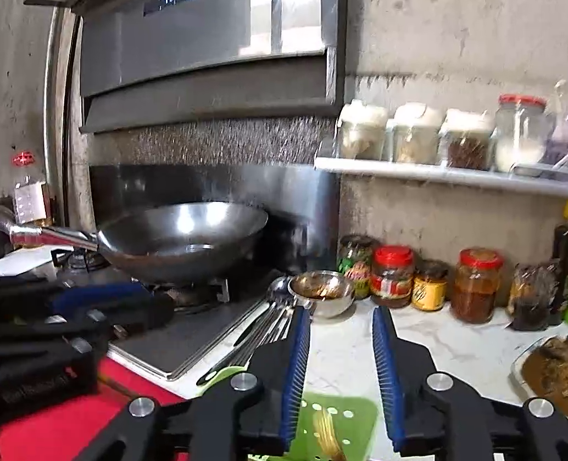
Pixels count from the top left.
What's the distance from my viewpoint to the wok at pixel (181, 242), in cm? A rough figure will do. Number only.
77
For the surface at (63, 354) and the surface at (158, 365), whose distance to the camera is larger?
surface at (158, 365)
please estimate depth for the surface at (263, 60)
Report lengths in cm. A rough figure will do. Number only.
66
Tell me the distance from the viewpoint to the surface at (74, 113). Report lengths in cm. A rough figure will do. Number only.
108
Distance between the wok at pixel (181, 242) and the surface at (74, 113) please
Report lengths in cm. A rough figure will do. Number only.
82
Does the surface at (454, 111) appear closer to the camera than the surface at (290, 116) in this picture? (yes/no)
Yes
